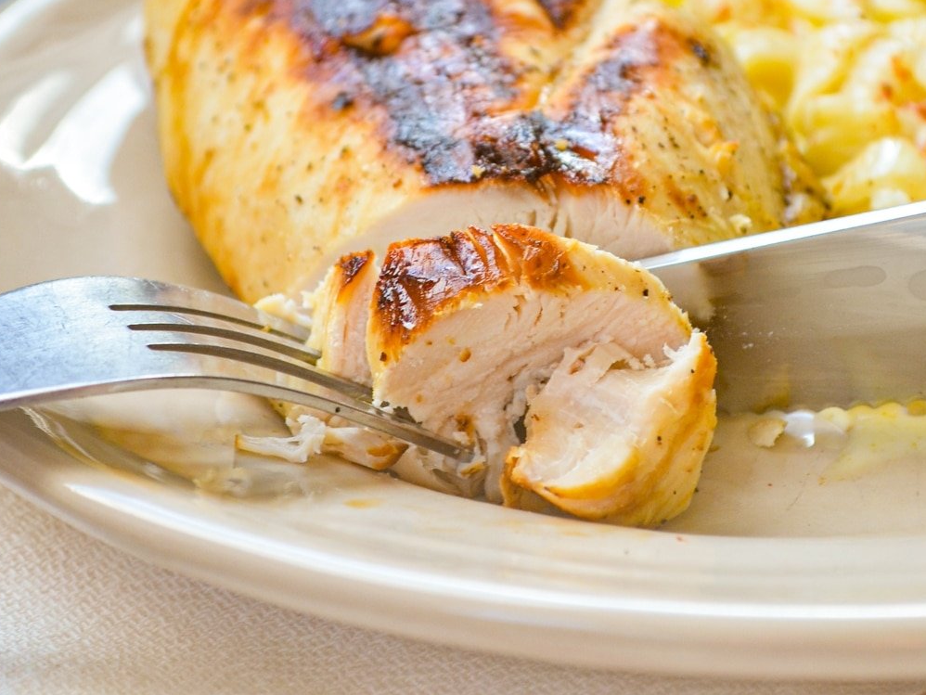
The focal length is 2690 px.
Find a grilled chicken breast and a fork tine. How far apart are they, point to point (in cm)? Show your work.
Grilled chicken breast: pixel (431, 67), depth ≈ 45.2 cm
Fork tine: pixel (321, 392), depth ≈ 40.7 cm
Difference in the image plane ≈ 5.4 cm
Depth difference = 45.2 − 40.7 = 4.5 cm
Straight-line distance = √(difference in the image plane² + depth difference²) = √(5.4² + 4.5²) = 7.0 cm
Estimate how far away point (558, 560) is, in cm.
37.5
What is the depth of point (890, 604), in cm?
36.0
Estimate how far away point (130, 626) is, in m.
0.403
